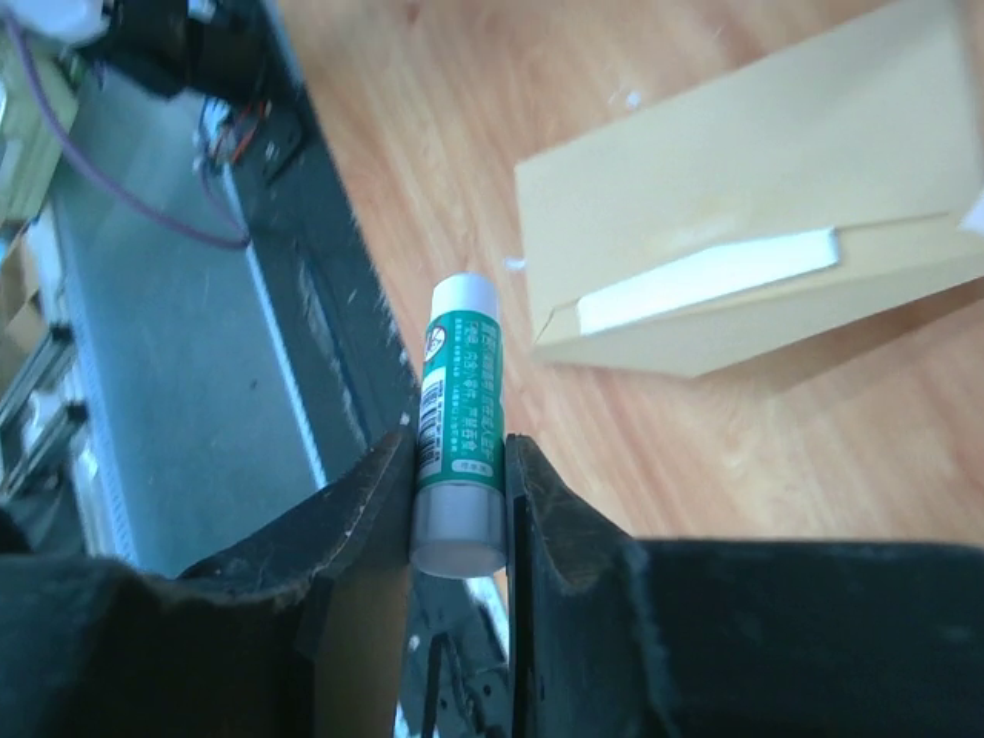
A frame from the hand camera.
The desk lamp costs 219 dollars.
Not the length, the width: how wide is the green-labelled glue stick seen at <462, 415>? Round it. 2 centimeters
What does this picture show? A dark gripper holds a small white tube with a green label above a wood-grain surface, with an open tan envelope holding something white nearby.
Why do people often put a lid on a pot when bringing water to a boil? The lid traps heat, so the water boils sooner and less energy is used.
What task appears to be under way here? The gripper seems to be picking up or moving a glue stick.
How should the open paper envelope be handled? Grip it gently by an edge so the paper doesn't crease or tear and the contents don't slide out.
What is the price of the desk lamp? 219 dollars
